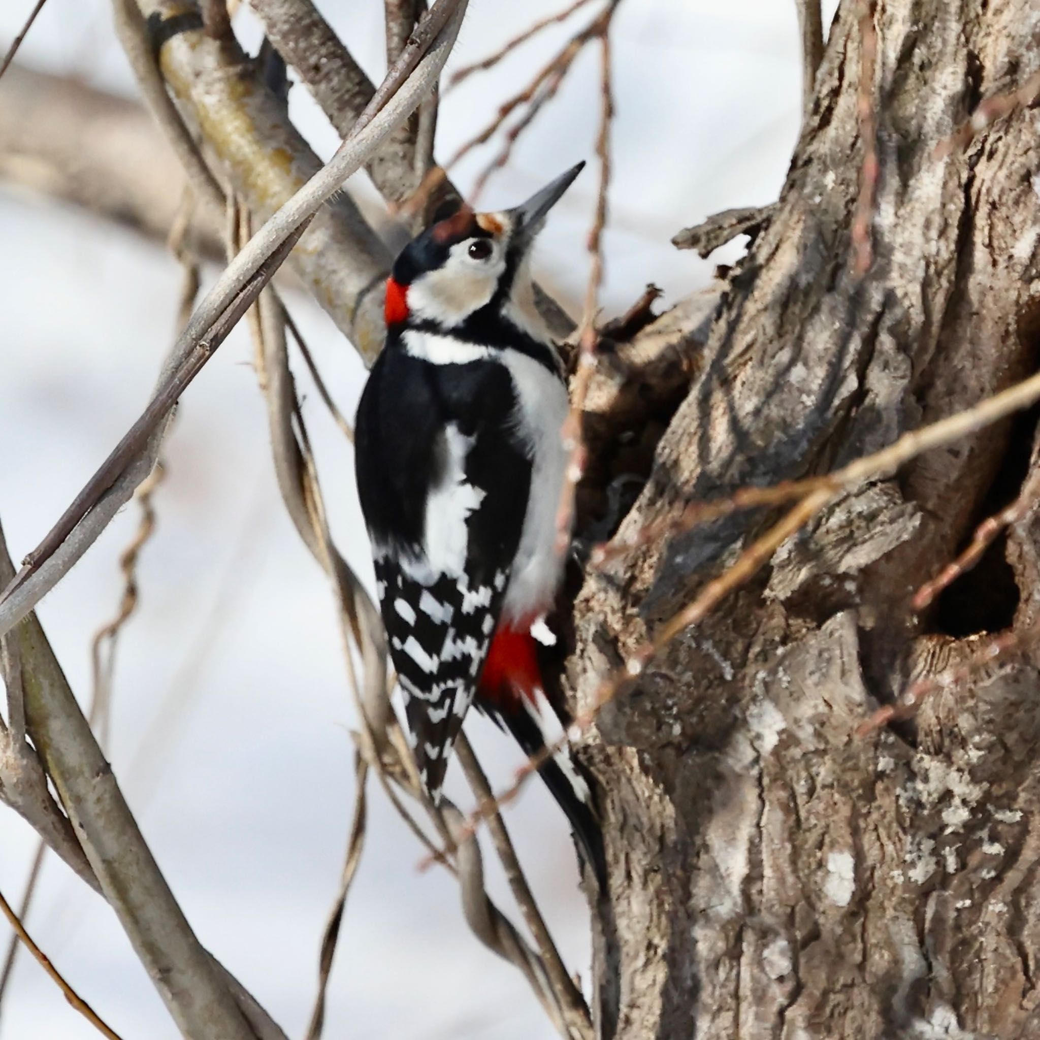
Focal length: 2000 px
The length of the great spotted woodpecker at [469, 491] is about 8.3 inches.
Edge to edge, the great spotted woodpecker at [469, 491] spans 2.5 inches.
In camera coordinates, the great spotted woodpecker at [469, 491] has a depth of 24.2 inches.
